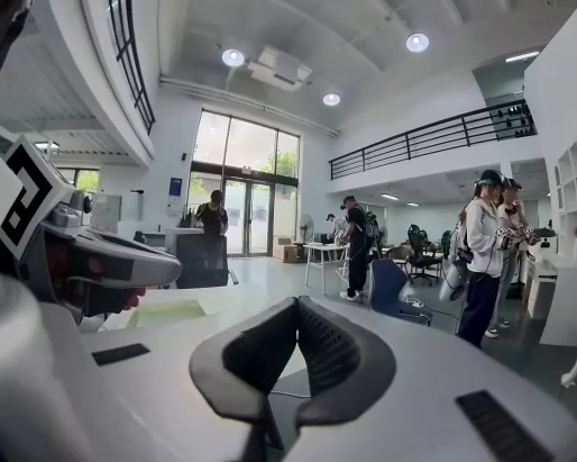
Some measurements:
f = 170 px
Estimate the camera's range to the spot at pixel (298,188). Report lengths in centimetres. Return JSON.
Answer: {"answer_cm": 640.3}
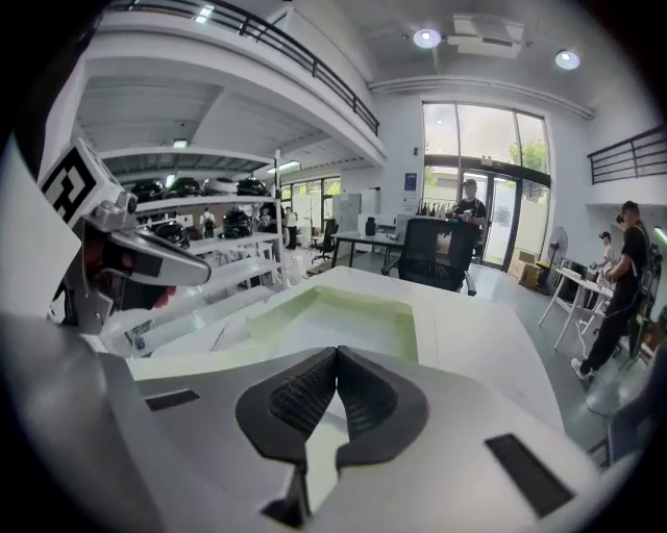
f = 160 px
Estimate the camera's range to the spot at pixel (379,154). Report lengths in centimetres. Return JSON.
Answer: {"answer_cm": 373.6}
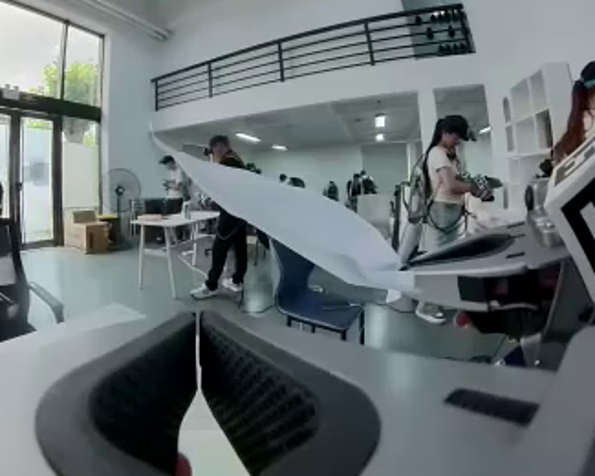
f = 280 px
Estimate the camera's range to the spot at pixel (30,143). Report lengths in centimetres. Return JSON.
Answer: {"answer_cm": 323.7}
